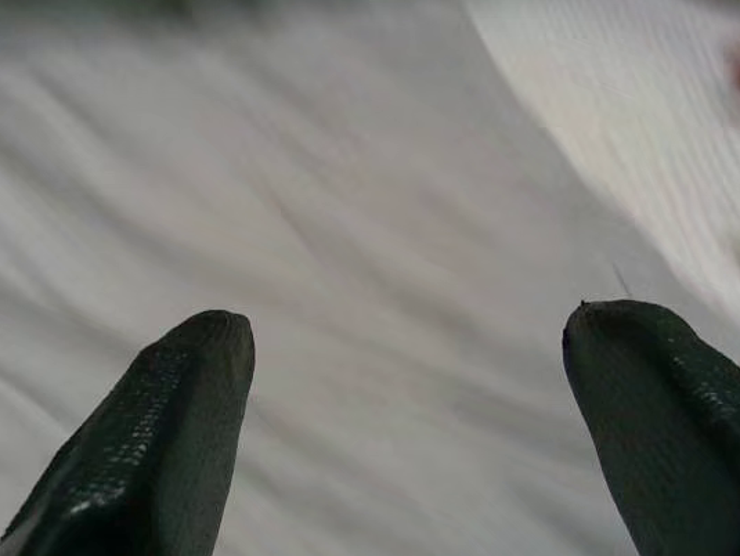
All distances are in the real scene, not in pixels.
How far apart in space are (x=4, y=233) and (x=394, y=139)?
34.9cm

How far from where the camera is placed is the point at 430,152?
1.772 ft

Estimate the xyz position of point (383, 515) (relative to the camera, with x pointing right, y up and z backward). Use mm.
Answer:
(7, -125, -294)

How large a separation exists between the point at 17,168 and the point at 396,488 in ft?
1.457

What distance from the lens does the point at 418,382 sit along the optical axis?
349 millimetres

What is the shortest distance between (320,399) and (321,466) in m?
0.044

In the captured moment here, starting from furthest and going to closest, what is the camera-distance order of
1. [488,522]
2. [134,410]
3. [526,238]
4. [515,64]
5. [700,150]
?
[515,64] > [700,150] > [526,238] > [488,522] > [134,410]

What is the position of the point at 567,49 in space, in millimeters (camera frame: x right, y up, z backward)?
(265, 307, -750)

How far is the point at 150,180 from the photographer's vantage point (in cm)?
49.9

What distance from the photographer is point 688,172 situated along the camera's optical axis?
1.822 feet

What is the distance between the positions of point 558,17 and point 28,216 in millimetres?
738

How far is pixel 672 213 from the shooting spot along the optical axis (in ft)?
1.678

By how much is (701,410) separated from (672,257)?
460 mm

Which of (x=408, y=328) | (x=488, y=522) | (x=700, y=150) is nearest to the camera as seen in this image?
(x=488, y=522)

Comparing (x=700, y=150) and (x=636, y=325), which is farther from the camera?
(x=700, y=150)

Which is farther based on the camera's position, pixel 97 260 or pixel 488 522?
pixel 97 260

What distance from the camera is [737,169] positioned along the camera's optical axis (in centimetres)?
55.5

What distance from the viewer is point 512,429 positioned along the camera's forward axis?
0.321 metres

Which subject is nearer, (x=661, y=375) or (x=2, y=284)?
(x=661, y=375)

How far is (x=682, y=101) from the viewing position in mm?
649

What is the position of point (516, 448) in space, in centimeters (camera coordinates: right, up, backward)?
(8.2, -9.6, -31.3)

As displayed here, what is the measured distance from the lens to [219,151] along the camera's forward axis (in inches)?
20.81

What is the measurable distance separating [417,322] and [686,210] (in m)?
0.304
